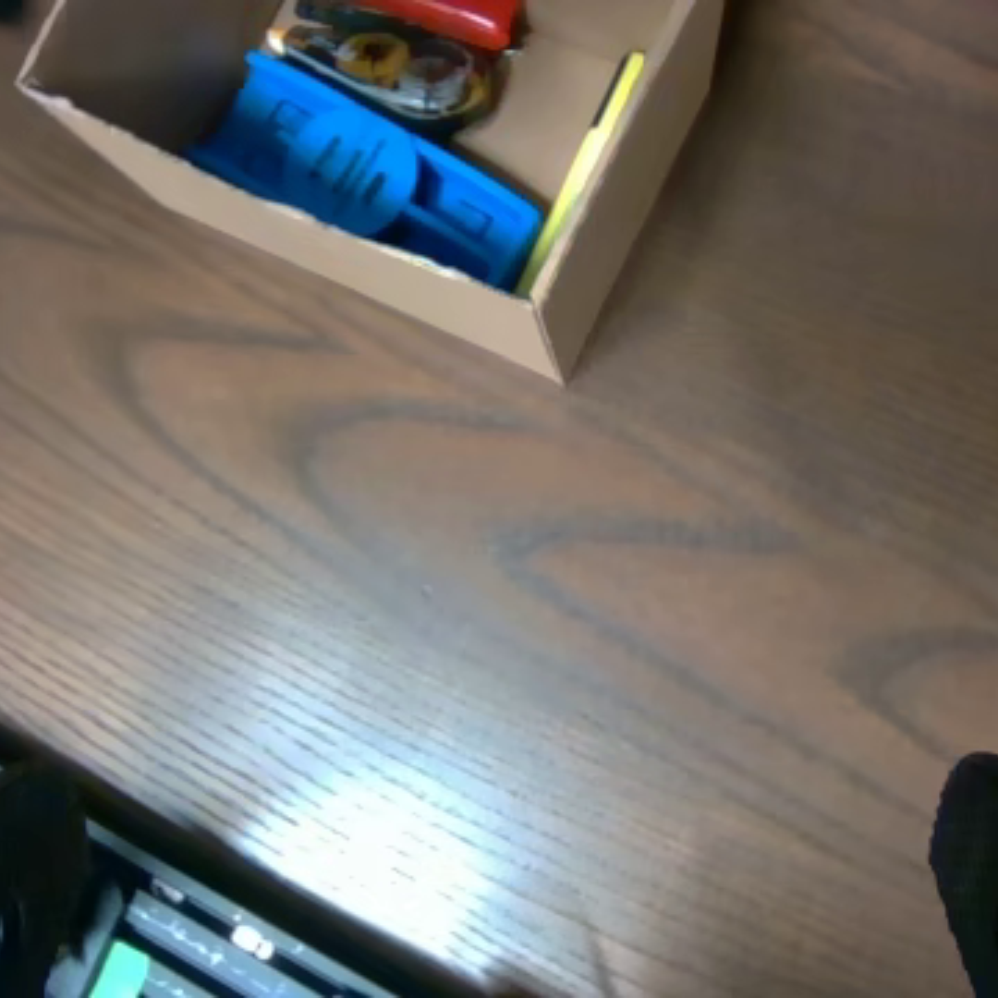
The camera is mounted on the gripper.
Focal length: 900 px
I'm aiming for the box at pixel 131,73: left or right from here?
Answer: left
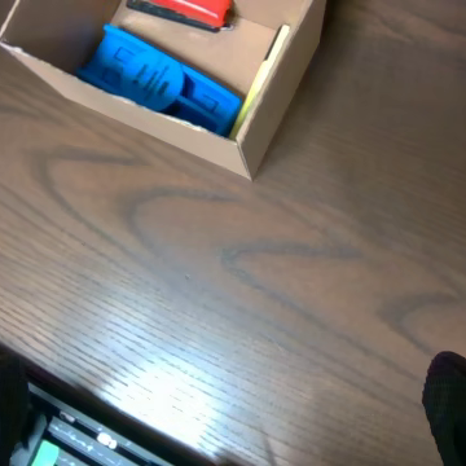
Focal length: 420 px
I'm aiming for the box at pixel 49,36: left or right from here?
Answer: left
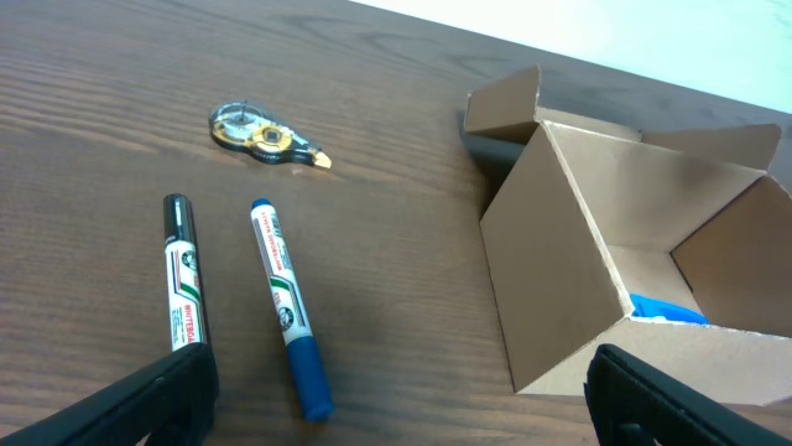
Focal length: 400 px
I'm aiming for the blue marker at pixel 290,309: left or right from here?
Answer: left
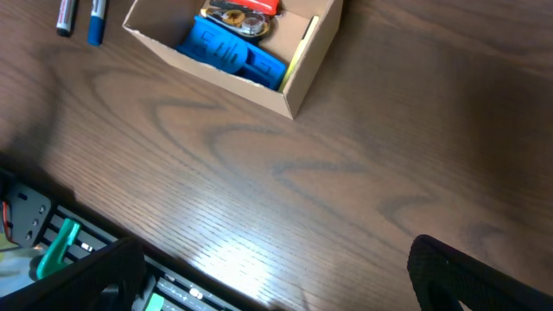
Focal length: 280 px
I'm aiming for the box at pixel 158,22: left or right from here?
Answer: left
